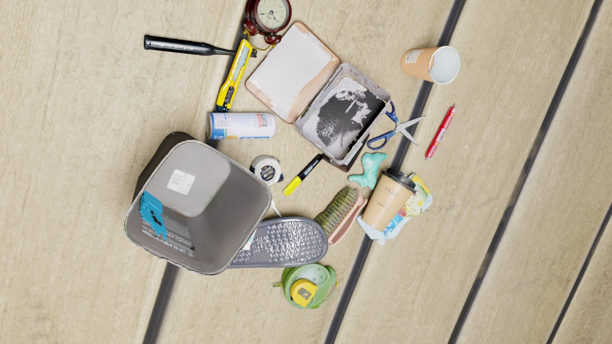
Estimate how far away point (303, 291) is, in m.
0.984
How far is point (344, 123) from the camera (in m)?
0.965
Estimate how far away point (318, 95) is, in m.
0.856
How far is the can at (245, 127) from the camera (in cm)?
88.4
